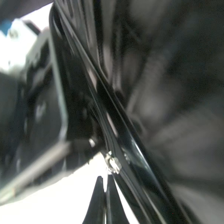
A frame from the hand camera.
which is deeper the spot at <32, 215> or the spot at <112, 209>
A) the spot at <112, 209>
B) the spot at <32, 215>
-> B)
Compute the norm of the vector from the spot at <32, 215> to the spot at <92, 208>.
A) 17.6 cm
B) 9.4 cm
-> A)
Find the depth of the spot at <92, 208>.
A) 6.4 cm
B) 11.0 cm
-> A)
How much more depth does the spot at <96, 171> have than the spot at <101, 192>?
A) 8.0 cm
B) 5.4 cm
C) 11.9 cm
D) 17.5 cm
-> C)
